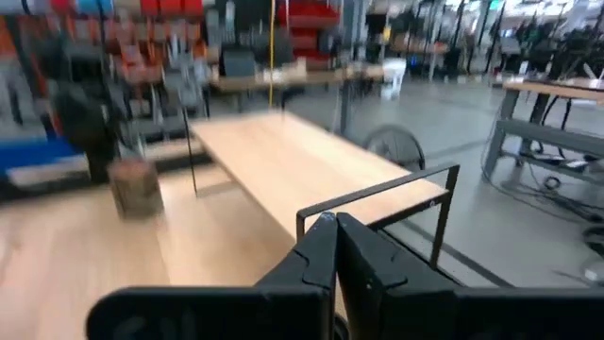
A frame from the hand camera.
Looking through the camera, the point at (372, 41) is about 5.21 meters away.
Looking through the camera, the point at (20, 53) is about 2.01 meters away.
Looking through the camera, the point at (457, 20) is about 5.43 meters away.
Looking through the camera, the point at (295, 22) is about 4.73 meters away.
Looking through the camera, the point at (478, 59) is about 5.55 meters away.
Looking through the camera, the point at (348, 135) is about 3.38 meters away.
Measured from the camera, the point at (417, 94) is 5.22 meters away.
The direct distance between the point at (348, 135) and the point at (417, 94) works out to 2.52 meters.
